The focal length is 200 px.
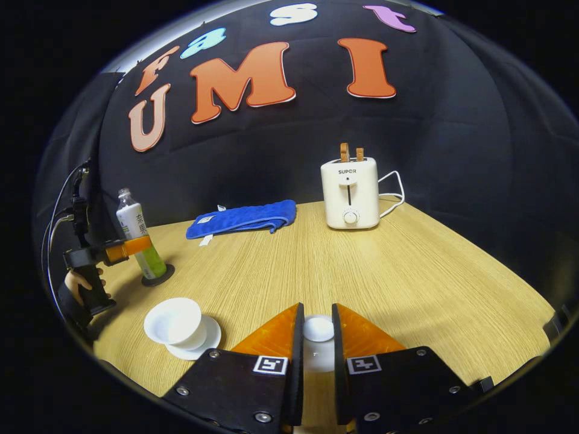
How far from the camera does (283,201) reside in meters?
0.669

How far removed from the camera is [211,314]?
0.217m

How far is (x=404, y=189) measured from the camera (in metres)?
0.585

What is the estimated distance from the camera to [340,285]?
0.241 metres

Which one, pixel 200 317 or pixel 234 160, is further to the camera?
pixel 234 160

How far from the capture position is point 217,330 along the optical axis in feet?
0.558

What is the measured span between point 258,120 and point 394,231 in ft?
1.754

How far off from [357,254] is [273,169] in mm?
434

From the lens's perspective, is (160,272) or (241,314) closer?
(241,314)

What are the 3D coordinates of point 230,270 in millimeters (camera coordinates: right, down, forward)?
(-110, 109, 332)

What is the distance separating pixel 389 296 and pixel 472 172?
1.726ft

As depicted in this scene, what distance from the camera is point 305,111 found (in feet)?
1.687

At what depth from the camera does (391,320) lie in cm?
15.6

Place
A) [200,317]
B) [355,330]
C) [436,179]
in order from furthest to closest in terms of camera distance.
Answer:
[436,179], [200,317], [355,330]

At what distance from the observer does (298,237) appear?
433 millimetres

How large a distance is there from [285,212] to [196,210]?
0.403 m

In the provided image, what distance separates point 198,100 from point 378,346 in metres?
0.800

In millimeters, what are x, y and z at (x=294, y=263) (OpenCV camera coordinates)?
(7, 90, 326)

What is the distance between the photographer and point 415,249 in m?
0.274

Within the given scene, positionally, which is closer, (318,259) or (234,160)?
(318,259)

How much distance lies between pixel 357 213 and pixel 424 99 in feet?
1.723

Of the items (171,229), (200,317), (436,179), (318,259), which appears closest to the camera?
(200,317)

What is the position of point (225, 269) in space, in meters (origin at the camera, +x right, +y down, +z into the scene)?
(-0.122, 0.110, 0.338)
